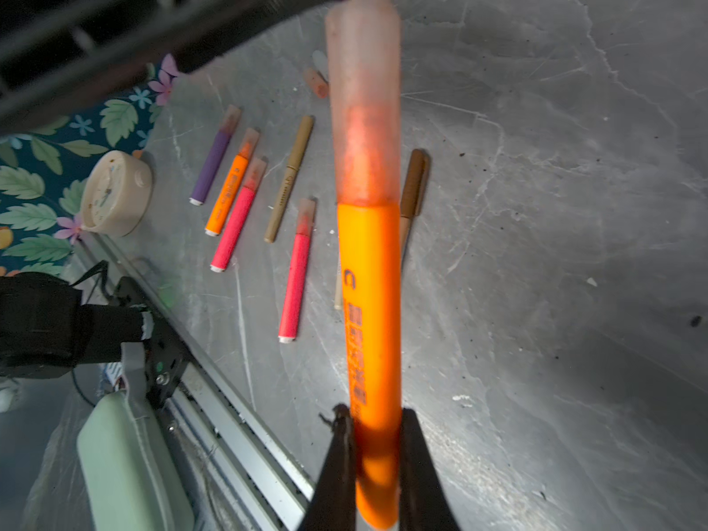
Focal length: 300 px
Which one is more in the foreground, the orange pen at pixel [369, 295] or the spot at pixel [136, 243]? I'd say the orange pen at pixel [369, 295].
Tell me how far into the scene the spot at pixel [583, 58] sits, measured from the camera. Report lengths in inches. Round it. The camera is 8 inches from the spot at pixel [583, 58].
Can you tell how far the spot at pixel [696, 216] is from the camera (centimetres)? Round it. Roughly 16 centimetres.
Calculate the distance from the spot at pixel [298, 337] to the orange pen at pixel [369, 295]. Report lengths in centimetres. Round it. Looks like 24 centimetres.
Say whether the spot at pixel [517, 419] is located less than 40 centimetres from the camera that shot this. Yep.
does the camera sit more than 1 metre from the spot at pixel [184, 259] Nope.
